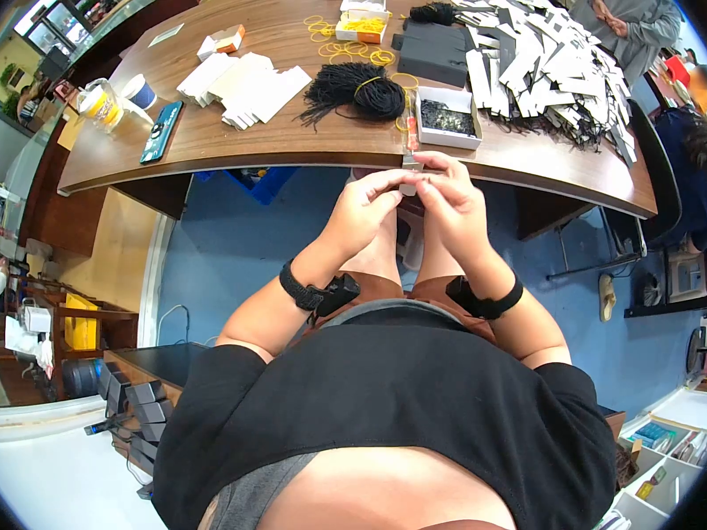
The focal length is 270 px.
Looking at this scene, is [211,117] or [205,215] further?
[205,215]

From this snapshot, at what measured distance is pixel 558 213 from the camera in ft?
2.978

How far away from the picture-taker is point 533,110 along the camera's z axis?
34.2cm

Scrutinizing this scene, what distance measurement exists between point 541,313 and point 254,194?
1.145m

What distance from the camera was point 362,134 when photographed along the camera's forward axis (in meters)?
0.393

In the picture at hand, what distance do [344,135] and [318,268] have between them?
0.227 meters

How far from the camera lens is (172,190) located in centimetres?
108.5

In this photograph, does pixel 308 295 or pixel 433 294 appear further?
pixel 433 294

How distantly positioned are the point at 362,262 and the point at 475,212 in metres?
0.265

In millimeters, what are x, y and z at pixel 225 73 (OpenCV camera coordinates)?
(-258, -392, 410)

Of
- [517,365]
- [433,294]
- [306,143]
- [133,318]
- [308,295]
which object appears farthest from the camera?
[133,318]

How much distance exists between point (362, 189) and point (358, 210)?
0.026 m

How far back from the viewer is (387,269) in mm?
541

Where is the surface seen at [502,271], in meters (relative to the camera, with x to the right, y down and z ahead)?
(0.179, 0.009, 0.293)

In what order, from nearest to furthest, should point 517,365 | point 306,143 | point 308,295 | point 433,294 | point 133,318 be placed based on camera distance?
point 517,365, point 308,295, point 306,143, point 433,294, point 133,318

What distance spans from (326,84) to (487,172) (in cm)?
30.3

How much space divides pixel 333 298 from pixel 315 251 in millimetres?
86

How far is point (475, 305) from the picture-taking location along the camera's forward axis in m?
0.340

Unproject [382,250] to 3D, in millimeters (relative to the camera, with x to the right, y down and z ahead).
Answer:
(56, -27, 522)

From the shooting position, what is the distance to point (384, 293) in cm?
50.9

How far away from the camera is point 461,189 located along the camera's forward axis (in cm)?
26.7

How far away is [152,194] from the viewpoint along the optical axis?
1048 millimetres

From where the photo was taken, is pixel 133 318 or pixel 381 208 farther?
pixel 133 318
